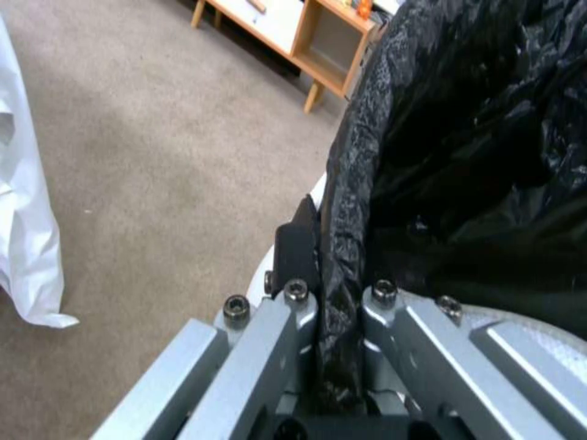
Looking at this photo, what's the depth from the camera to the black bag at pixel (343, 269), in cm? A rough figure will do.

10 cm.

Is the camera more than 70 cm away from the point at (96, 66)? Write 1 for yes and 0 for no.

1

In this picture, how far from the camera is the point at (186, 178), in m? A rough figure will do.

0.87 m.

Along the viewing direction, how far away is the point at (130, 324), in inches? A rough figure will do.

23 in.

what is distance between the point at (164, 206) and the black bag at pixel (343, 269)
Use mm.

764 mm.

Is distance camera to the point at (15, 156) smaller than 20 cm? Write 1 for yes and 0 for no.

0

